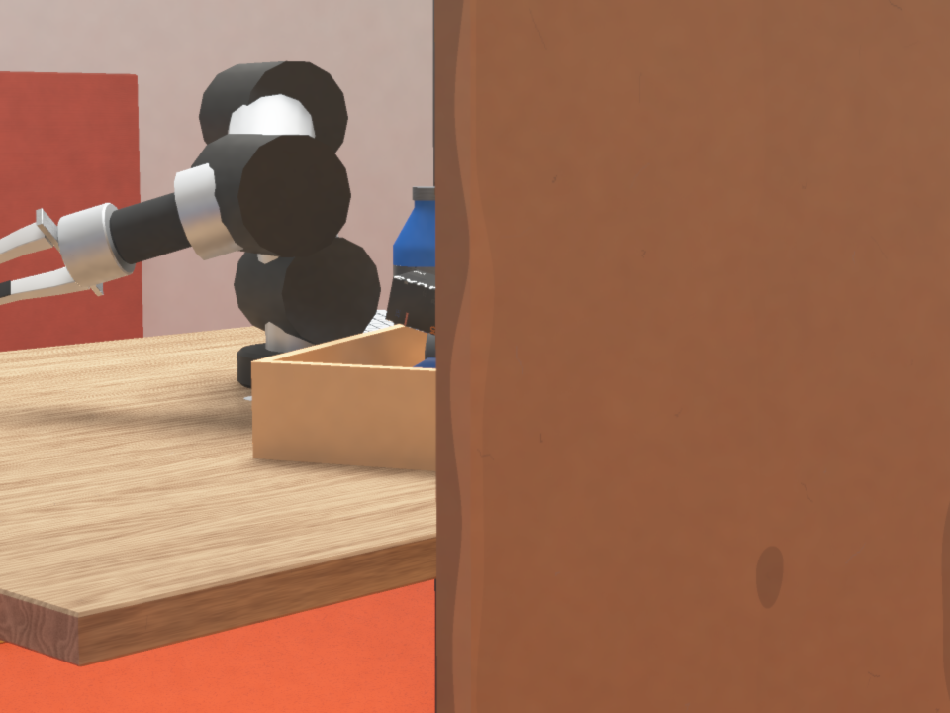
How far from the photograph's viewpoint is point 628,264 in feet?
2.75

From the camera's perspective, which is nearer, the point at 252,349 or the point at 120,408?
the point at 120,408

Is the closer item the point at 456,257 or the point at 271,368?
the point at 456,257

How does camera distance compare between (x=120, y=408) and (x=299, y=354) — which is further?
(x=120, y=408)

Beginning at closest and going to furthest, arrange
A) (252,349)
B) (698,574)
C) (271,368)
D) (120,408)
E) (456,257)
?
(456,257) < (698,574) < (271,368) < (120,408) < (252,349)

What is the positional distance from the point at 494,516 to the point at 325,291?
1.04 metres

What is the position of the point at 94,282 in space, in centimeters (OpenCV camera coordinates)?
(-33.6, -6.5, 166.9)

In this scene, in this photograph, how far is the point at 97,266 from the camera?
5.417 feet

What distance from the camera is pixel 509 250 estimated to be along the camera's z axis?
2.561 feet

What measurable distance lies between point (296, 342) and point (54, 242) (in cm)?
27.7

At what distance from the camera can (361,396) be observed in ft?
4.66

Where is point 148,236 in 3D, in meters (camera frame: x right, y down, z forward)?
(-0.283, -0.104, 1.645)

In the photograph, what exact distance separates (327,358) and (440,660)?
0.77 m

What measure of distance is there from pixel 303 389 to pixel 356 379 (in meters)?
0.05

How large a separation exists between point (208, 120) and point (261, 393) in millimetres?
468

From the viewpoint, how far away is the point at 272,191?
5.217 feet

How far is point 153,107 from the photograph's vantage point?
4.95 m

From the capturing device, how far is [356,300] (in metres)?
1.83

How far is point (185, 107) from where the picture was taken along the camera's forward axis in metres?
5.02

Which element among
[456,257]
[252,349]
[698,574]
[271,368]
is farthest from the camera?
[252,349]

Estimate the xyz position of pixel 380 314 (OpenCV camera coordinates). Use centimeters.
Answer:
(-11.9, -5.3, 237.8)

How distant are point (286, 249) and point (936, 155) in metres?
0.71

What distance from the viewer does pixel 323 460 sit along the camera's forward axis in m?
1.44
